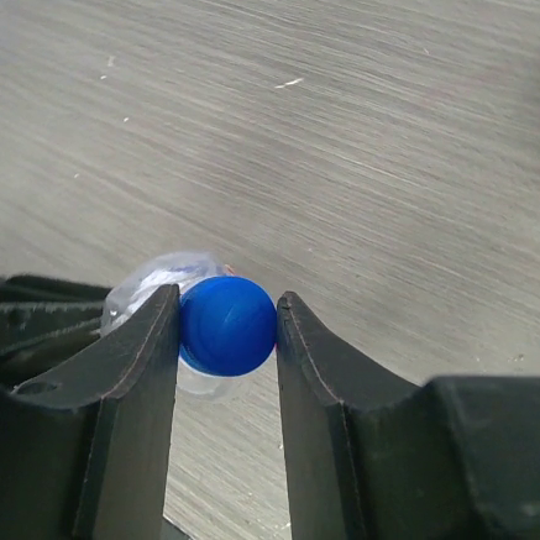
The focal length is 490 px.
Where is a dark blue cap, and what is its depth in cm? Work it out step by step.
Pixel: (227, 312)
Opposite edges: (228, 276), (228, 376)
Size in the image = 376 − 276 = 100 px
Actual size ≈ 2.9 cm
Distance from the camera = focal length × actual size / size in the image = 490 × 2.9 / 100 = 14.2 cm
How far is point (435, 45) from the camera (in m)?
0.39
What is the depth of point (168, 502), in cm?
39.5
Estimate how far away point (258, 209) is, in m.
0.41
